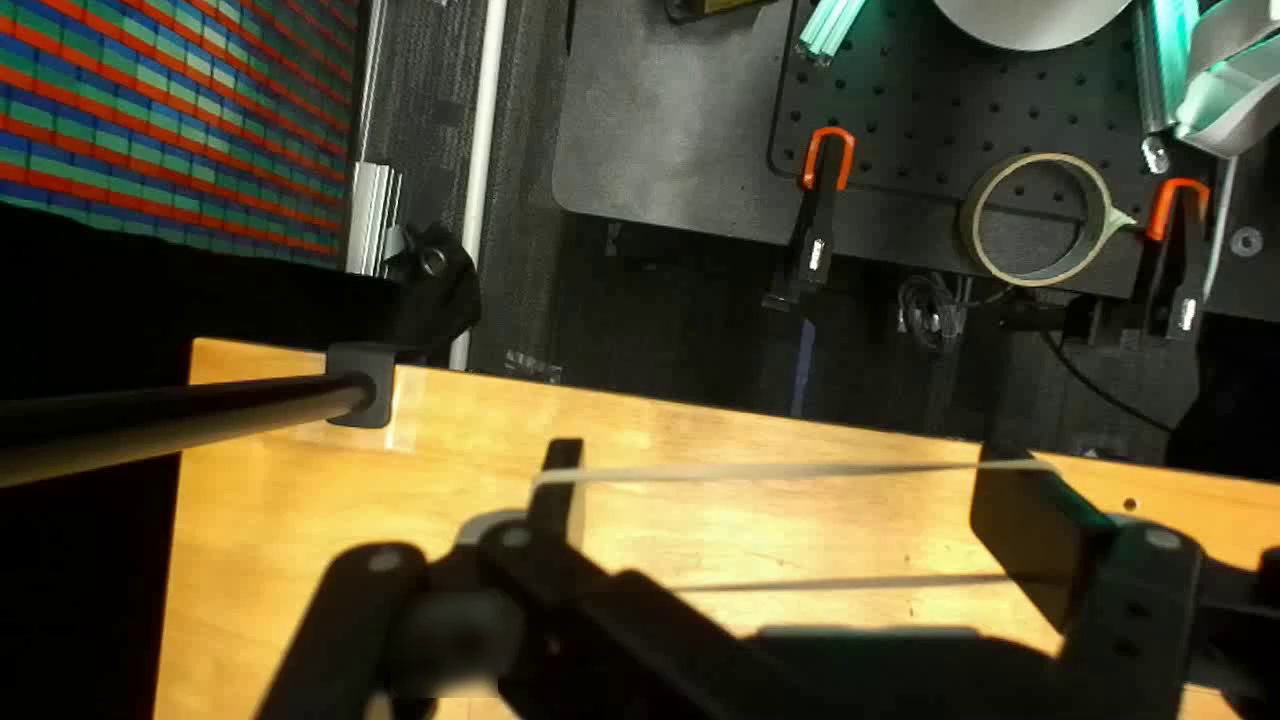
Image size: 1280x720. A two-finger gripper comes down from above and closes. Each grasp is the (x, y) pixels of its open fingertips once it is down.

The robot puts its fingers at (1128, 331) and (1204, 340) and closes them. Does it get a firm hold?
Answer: Yes

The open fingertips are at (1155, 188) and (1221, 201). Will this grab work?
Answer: No

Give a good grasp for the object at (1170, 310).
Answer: [[1112, 300], [1224, 237]]

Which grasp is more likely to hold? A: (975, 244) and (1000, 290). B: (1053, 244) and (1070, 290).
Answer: B

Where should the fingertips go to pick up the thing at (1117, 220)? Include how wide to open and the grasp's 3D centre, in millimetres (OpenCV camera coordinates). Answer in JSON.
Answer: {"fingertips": [[1038, 256], [1048, 299]], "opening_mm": 29, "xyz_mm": [260, -56, 478]}

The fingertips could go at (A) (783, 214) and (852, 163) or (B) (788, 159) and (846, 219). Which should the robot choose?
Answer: B

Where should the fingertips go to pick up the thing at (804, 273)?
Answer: [[783, 201], [846, 208]]

